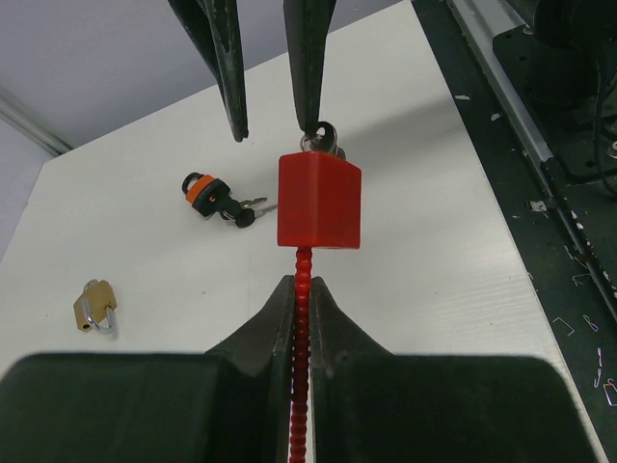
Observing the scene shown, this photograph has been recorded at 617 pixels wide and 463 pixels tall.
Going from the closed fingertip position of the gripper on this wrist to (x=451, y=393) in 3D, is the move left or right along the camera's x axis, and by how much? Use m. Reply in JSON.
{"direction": "right", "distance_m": 0.016}

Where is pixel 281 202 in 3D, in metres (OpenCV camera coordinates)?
(-0.009, -0.011, 0.122)

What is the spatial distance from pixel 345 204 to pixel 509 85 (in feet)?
1.090

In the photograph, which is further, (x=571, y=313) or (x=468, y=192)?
(x=468, y=192)

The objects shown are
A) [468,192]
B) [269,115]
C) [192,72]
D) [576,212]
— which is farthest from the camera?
[192,72]

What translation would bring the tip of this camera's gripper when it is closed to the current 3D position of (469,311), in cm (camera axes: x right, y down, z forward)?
(12.4, 3.8, 13.2)

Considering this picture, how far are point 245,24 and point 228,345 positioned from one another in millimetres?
608

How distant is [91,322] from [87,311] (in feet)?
0.046

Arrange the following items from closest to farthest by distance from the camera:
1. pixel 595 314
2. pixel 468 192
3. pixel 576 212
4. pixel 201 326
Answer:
pixel 595 314, pixel 576 212, pixel 468 192, pixel 201 326

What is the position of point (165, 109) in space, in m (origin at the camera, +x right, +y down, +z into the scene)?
(-0.242, -0.211, 0.622)

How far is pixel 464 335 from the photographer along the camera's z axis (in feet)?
0.899

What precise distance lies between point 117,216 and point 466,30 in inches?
20.17

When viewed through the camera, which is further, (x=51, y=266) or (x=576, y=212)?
(x=51, y=266)

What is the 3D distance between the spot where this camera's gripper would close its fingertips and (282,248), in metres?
0.232

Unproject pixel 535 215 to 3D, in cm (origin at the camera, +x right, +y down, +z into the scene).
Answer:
(18.9, -1.7, 31.2)

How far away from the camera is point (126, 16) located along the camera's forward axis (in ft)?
1.814

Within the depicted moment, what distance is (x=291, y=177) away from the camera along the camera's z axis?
0.120 m

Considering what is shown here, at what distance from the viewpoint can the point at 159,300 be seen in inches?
16.24

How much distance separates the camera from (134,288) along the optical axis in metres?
0.438

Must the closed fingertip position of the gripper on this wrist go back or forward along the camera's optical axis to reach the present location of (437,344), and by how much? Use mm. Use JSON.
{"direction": "forward", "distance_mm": 129}

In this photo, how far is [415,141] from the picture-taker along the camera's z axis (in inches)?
14.98

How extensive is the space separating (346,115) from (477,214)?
0.201 metres

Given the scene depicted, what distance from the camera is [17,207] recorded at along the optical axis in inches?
25.20

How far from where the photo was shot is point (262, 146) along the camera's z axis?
47.3cm

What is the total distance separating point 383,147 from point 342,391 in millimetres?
381

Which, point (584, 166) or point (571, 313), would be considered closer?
point (571, 313)

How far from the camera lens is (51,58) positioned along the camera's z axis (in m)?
0.597
